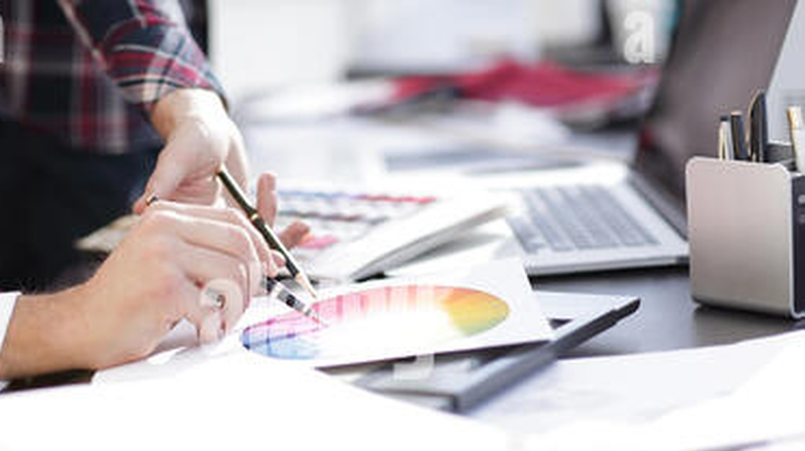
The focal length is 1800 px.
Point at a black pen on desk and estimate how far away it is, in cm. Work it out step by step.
Pixel: (278, 291)
Opposite edges: (148, 198), (324, 324)
Apparent size = sqrt((324 - 148)^2 + (324 - 198)^2) = 216 px
Actual size: about 12.9 cm
Depth = focal length * actual size / apparent size = 1800 * 12.9 / 216 = 107.5 cm
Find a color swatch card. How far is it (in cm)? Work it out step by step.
Pixel: (378, 321)
Opposite edges: (96, 378), (539, 304)
Apparent size = sqrt((539 - 96)^2 + (378 - 304)^2) = 449 px
Actual size: about 25.8 cm
Depth = focal length * actual size / apparent size = 1800 * 25.8 / 449 = 103.4 cm
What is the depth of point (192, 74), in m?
1.36
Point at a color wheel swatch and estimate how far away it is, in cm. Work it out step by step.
Pixel: (378, 324)
Opposite edges: (241, 341), (508, 306)
Apparent size = sqrt((508 - 241)^2 + (341 - 306)^2) = 269 px
Actual size: about 15.4 cm
Depth = focal length * actual size / apparent size = 1800 * 15.4 / 269 = 103.0 cm
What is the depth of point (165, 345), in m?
1.05
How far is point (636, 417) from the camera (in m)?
0.91
